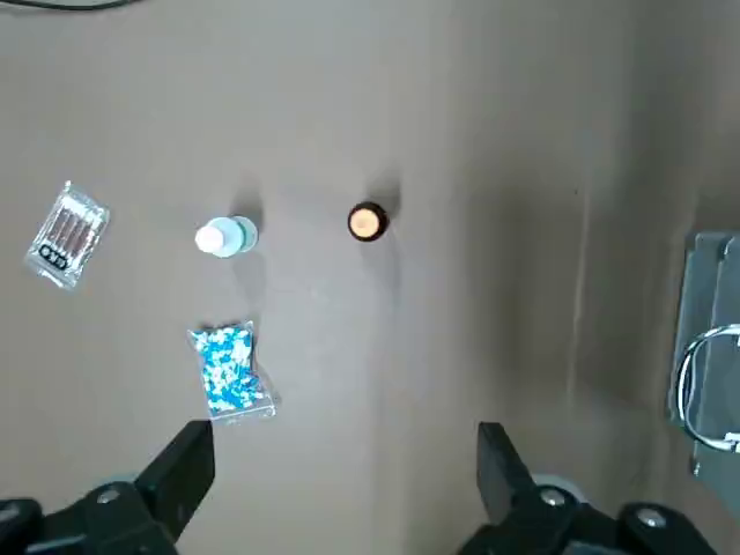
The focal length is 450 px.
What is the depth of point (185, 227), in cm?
58.9
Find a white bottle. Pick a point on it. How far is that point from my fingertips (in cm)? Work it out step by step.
Where the fingertips would meet: at (348, 429), depth ≈ 15.6 cm
White bottle: at (224, 237), depth ≈ 49.9 cm
Ahead = object depth - fingertip depth = 49.9 - 15.6 = 34.3 cm
Right of the fingertips ≈ -15.5 cm
Down from the fingertips ≈ -10.2 cm
Total distance = sqrt(ahead^2 + right^2 + down^2) = sqrt(34.3^2 + (-15.5)^2 + (-10.2)^2) = 39.0 cm
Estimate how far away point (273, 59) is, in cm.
54.9
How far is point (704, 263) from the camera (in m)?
0.51
